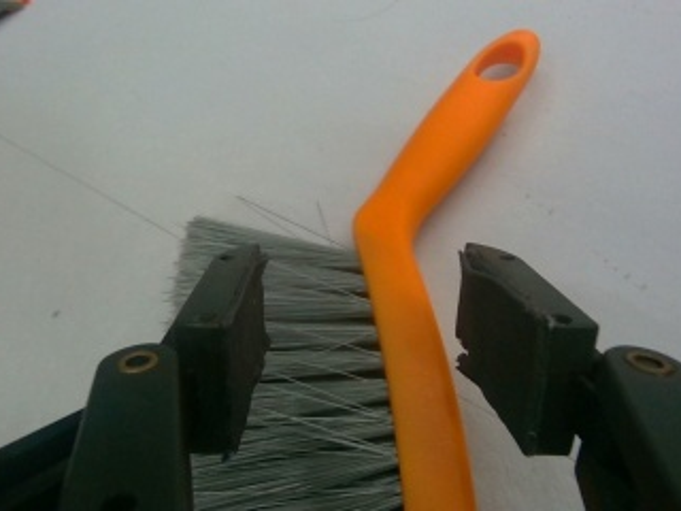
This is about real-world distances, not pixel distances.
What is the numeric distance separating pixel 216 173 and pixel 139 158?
0.040 meters

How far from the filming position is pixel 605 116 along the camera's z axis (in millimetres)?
173

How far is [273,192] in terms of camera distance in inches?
6.99

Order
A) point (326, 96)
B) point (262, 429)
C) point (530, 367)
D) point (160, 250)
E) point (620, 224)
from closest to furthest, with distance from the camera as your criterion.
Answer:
point (530, 367) < point (262, 429) < point (620, 224) < point (160, 250) < point (326, 96)

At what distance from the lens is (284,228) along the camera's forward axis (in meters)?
0.168

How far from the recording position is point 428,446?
10.2 cm

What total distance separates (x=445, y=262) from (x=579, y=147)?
6.7cm

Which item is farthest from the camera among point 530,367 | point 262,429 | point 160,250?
point 160,250

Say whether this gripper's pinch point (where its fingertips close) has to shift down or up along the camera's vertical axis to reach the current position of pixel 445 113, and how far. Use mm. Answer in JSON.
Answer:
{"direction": "up", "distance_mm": 57}

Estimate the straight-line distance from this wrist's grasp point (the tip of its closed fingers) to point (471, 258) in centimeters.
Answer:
2.9

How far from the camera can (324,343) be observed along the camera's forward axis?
5.07 inches

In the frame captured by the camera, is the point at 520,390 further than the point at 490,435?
No

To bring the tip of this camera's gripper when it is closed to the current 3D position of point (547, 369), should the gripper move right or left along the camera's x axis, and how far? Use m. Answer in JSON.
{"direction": "right", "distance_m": 0.027}

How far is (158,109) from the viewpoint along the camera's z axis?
213 mm

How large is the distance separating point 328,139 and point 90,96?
0.132m

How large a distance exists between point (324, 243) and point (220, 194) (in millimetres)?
50

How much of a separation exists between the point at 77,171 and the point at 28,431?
11.1 centimetres

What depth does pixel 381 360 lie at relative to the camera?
0.399 ft

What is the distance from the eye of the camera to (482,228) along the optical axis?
0.156 metres

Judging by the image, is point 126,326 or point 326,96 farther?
point 326,96

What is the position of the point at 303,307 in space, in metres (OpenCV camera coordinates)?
(-0.011, 0.016, 0.139)

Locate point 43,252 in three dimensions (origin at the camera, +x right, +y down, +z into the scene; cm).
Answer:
(-11.9, -0.1, 17.9)

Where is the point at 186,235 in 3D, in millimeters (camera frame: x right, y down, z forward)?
(-59, -8, 173)

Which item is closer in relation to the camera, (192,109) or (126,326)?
(126,326)

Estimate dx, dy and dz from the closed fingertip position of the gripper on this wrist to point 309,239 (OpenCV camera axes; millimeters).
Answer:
(-15, -12, 51)

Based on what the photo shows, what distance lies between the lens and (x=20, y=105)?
0.764ft

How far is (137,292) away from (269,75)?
117 millimetres
